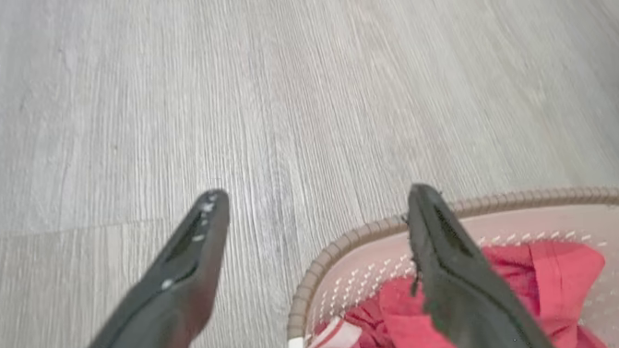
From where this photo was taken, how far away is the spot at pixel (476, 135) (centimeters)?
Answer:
50.5
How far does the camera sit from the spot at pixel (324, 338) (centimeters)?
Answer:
32.0
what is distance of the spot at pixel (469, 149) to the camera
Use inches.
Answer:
19.4
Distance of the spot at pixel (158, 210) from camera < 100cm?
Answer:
yes
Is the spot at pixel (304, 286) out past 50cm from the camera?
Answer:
no
